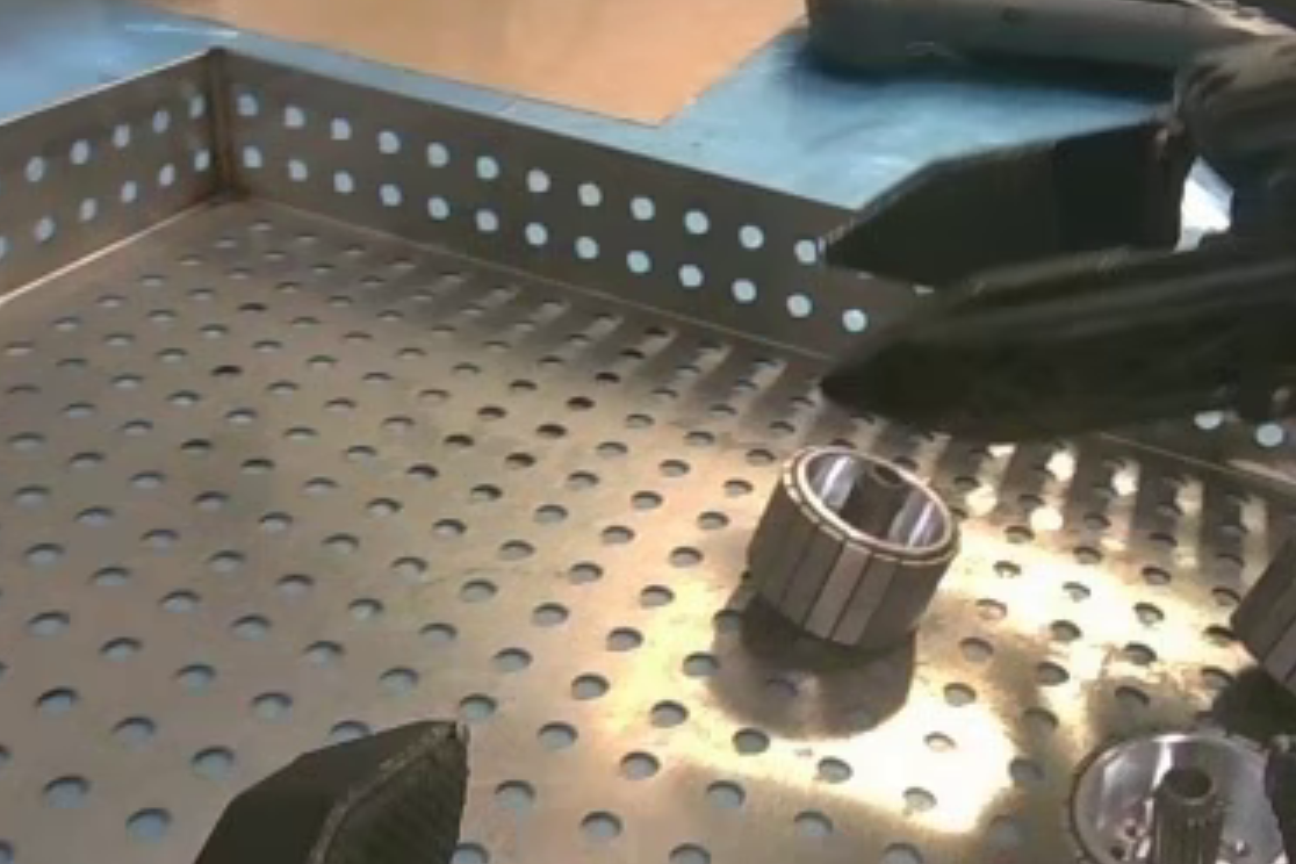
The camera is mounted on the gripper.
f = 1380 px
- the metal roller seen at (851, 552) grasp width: 33mm
